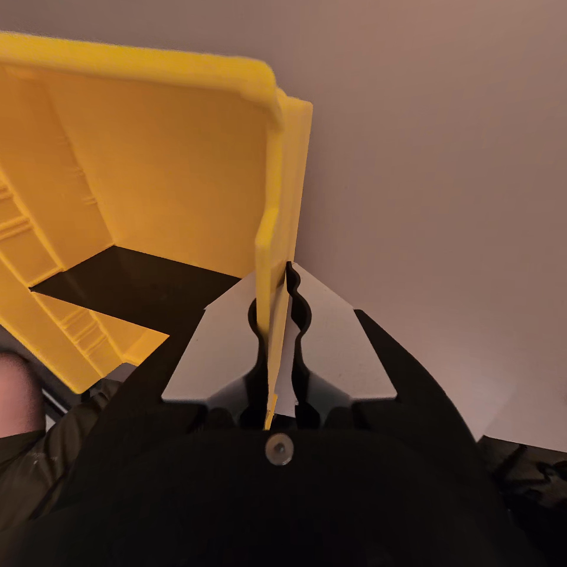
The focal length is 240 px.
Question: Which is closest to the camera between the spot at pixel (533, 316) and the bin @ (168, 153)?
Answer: bin @ (168, 153)

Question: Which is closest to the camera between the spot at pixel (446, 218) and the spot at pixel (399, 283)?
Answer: spot at pixel (446, 218)

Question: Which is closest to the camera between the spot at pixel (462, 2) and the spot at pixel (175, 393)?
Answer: spot at pixel (175, 393)

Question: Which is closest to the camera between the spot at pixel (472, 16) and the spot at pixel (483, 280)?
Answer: spot at pixel (472, 16)

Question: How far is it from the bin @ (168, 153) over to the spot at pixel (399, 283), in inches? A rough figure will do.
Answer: 8

